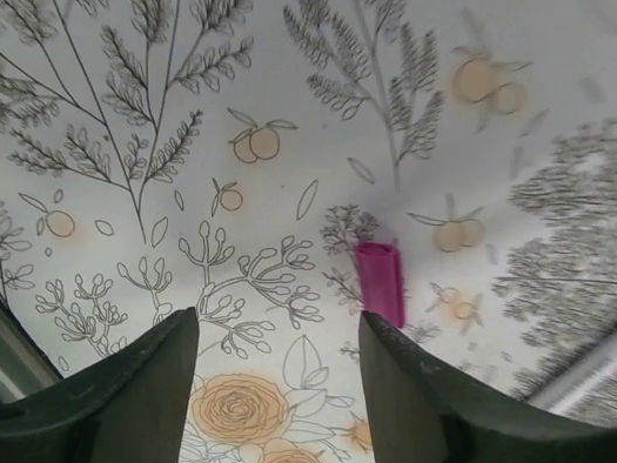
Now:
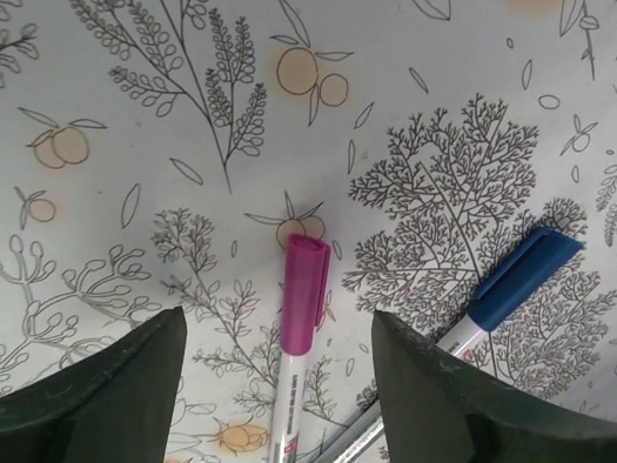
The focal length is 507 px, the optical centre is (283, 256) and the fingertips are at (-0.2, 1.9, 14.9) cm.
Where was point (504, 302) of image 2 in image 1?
out of view
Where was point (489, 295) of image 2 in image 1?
out of view
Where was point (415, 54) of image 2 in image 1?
[592, 64]
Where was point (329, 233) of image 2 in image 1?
[485, 236]
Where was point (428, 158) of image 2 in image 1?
[593, 167]
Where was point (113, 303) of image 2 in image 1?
[277, 290]
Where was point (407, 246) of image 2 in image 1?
[561, 254]
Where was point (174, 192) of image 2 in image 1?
[347, 189]
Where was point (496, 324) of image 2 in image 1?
out of view
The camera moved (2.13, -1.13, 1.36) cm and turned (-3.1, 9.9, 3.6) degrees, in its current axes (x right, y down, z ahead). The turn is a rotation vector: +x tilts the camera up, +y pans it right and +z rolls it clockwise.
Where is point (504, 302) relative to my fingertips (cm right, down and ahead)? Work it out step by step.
Match in image 1: out of view, so can't triangulate
Estimated depth: about 17.0 cm
Right of the camera = (x - centre x) * depth / focal length = (504 - 283) * 17.0 / 507 = 7.4 cm
Down from the camera = (y - centre y) * depth / focal length = (302 - 256) * 17.0 / 507 = 1.5 cm
From the fingertips = (right, down, depth) - fingertips = (7.4, 1.5, 17.0) - (-0.2, 1.9, 14.9) = (7.6, -0.4, 2.1) cm
If I closed now, would that point be between the fingertips? no
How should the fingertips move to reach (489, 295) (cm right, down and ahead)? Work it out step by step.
Match in image 1: out of view, so can't triangulate
Estimated depth: about 17.3 cm
Right of the camera = (x - centre x) * depth / focal length = (489 - 283) * 17.3 / 507 = 7.0 cm
Down from the camera = (y - centre y) * depth / focal length = (295 - 256) * 17.3 / 507 = 1.3 cm
From the fingertips = (right, down, depth) - fingertips = (7.0, 1.3, 17.3) - (-0.2, 1.9, 14.9) = (7.2, -0.6, 2.4) cm
If I closed now, would that point be between the fingertips? no
